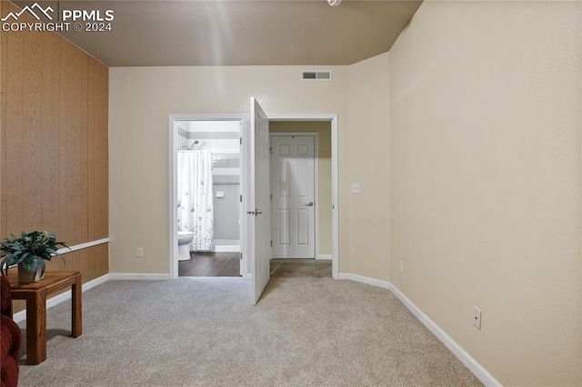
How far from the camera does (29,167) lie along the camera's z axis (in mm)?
2471

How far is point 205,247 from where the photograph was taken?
5.24m

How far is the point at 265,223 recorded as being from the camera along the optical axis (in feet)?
10.9

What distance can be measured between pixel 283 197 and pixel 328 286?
1.87 m

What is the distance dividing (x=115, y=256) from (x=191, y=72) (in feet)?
8.13

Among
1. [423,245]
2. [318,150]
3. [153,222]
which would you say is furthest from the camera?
[318,150]

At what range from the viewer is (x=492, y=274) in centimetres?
154

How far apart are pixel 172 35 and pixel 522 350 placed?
353 centimetres

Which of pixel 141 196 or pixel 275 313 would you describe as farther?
pixel 141 196

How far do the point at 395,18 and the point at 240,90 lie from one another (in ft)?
6.13

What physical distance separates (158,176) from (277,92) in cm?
180

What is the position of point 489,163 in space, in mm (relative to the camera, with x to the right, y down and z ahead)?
(1074, -165, 1562)

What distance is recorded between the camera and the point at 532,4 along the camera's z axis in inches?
50.8

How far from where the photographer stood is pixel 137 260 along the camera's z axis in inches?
141

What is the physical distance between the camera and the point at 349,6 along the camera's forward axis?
7.88ft

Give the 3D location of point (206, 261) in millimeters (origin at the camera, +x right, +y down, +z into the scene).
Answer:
(-1329, 1070, 4566)

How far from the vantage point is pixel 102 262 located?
3451 mm

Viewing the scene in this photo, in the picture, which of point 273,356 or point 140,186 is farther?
point 140,186

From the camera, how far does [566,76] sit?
1141 millimetres

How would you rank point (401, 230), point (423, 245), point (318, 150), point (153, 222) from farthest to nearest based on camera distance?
point (318, 150) > point (153, 222) > point (401, 230) > point (423, 245)

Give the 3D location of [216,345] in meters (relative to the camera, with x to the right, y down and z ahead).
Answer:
(-0.51, 1.04, 1.97)

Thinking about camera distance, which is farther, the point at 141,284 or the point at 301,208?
the point at 301,208

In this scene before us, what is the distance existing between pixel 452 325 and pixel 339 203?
1.85 meters
